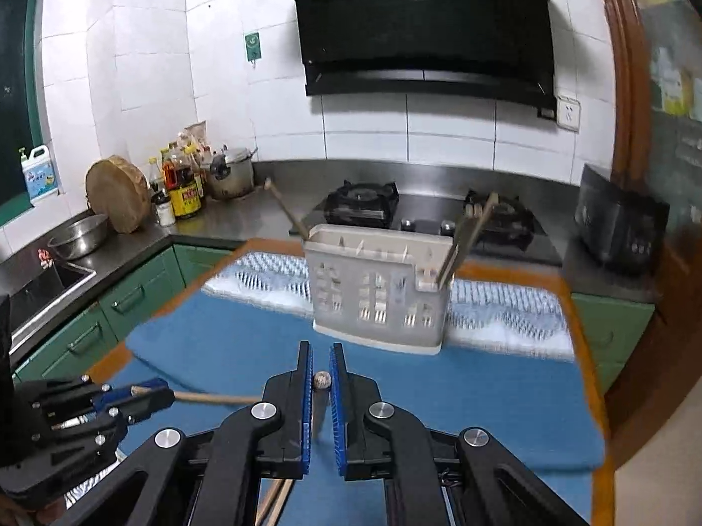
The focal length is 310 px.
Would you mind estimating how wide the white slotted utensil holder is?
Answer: ~18.5 cm
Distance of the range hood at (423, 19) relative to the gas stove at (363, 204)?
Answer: ~67.5 cm
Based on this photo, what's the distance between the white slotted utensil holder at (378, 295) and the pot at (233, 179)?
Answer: ~96.7 cm
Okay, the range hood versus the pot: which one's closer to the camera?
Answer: the range hood
